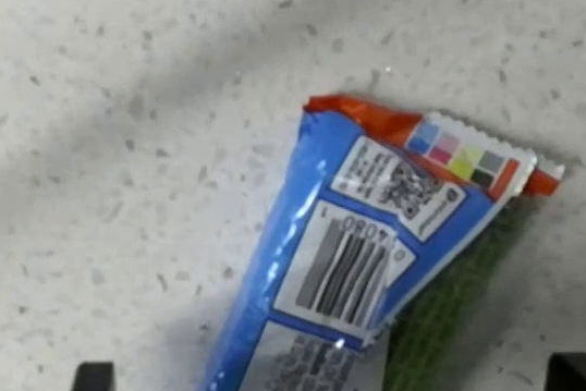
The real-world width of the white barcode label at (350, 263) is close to 1.9 centimetres.
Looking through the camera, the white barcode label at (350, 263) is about 15.5 centimetres away.
